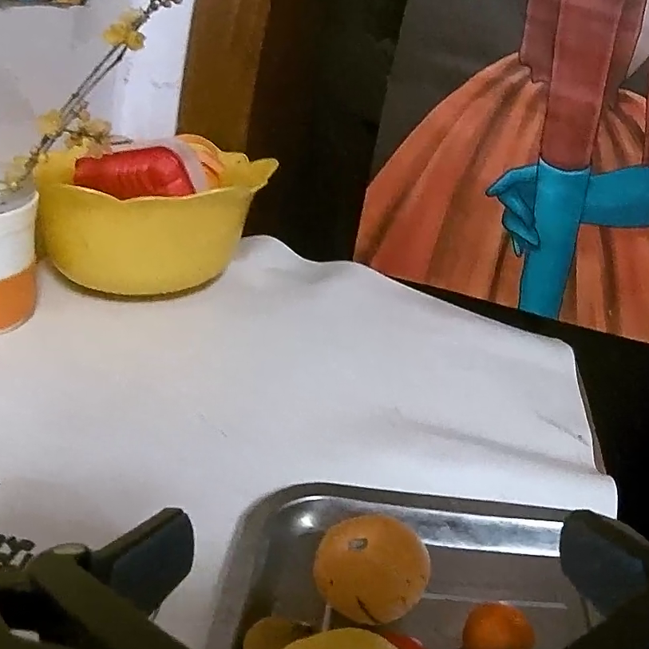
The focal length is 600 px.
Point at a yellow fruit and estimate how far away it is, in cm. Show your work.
Position in the image: (369, 562)
Edge pixels: (320, 542), (423, 594)
Span in the image = sqrt((423 - 320)^2 + (594 - 542)^2) = 115 px
True span ≈ 4.6 cm
Distance = focal length * true span / span in the image = 600 * 4.6 / 115 = 24.0 cm
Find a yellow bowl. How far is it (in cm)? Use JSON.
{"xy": [147, 244], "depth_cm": 39.2}
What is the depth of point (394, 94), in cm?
70.2
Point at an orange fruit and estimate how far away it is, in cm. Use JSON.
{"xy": [497, 641], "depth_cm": 21.1}
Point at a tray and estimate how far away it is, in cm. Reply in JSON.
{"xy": [488, 551], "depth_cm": 27.9}
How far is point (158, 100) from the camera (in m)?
0.533
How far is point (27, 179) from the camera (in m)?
0.339
